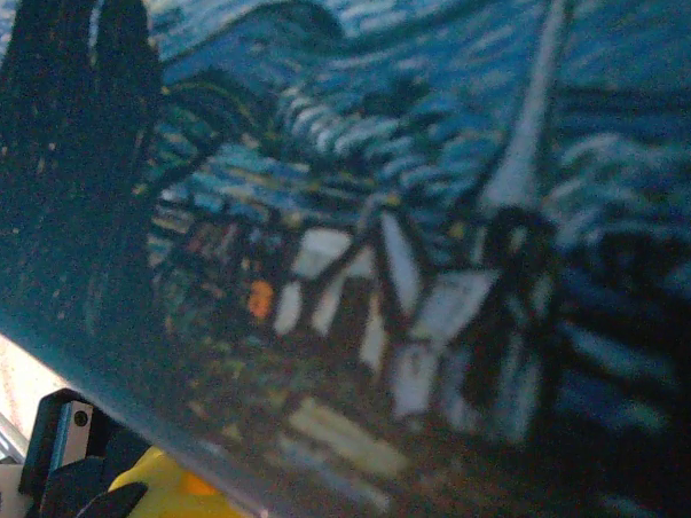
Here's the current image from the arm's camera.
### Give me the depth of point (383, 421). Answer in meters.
0.04 meters.

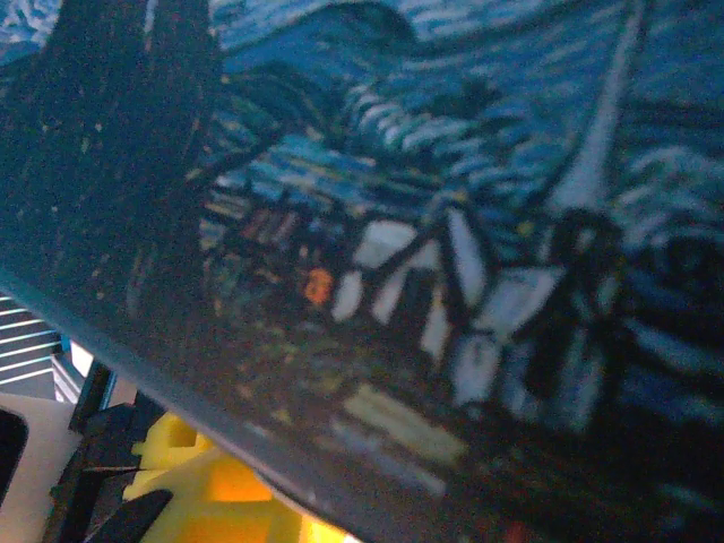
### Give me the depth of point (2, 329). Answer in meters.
0.53 meters.

